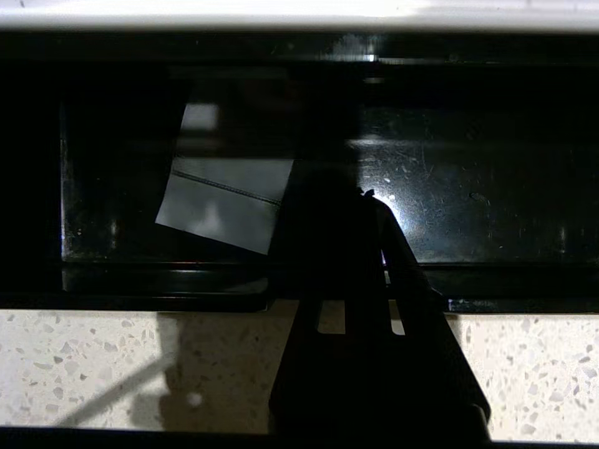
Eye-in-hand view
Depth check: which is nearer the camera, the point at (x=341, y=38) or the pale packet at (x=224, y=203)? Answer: the point at (x=341, y=38)
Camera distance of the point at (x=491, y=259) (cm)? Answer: 13.9cm
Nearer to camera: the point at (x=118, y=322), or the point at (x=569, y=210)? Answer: the point at (x=569, y=210)
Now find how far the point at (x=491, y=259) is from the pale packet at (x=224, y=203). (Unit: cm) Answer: 9.7cm
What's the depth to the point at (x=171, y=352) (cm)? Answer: 15.9cm
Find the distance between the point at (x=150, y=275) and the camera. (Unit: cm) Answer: 13.3cm
